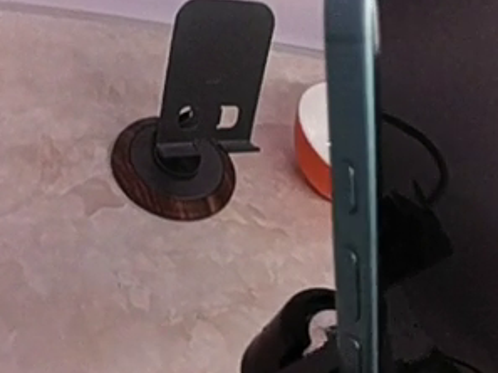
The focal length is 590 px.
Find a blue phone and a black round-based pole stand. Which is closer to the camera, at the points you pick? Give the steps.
Blue phone: pixel (453, 22), depth ≈ 8.0 cm
Black round-based pole stand: pixel (191, 187), depth ≈ 40.7 cm
Compare the depths: 8.0 < 40.7
Closer to the camera: blue phone
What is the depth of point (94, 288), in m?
0.332
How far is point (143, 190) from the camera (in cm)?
38.9
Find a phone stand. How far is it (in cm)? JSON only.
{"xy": [200, 106], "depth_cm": 36.4}
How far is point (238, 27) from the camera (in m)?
0.350
